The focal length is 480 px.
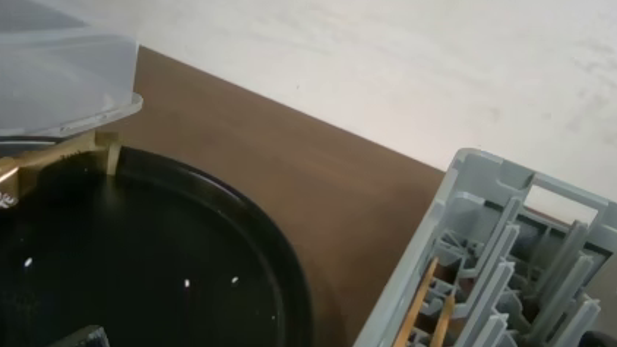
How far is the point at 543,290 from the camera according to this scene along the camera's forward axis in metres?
0.390

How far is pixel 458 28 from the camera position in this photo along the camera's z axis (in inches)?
22.18

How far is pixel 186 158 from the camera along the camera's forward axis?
50.7cm

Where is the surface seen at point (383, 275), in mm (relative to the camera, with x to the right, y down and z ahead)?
(66, 88, 406)

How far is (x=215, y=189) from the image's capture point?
431 millimetres

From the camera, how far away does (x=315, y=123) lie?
2.203 feet

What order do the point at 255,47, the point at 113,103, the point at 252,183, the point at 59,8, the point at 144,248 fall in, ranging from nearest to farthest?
the point at 144,248 → the point at 252,183 → the point at 113,103 → the point at 59,8 → the point at 255,47

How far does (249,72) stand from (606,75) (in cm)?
47.1

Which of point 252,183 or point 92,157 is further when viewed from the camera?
point 252,183

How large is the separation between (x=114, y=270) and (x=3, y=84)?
208 millimetres

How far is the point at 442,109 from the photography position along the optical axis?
60.3cm

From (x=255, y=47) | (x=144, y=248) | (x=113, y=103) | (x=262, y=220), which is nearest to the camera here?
(x=144, y=248)

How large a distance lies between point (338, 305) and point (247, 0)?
484mm

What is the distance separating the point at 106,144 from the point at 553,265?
397mm

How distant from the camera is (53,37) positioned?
0.433 m

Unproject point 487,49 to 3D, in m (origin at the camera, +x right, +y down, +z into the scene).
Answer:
(0.214, -0.148, 0.555)

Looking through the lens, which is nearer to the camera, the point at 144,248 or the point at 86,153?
the point at 144,248

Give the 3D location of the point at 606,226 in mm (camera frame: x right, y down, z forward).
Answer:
(264, 47, 403)

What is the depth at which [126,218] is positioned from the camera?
1.285 feet

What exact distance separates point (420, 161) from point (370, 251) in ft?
0.781

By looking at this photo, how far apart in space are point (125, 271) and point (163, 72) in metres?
0.435

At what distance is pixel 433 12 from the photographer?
57.1 centimetres

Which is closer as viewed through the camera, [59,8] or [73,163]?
[73,163]
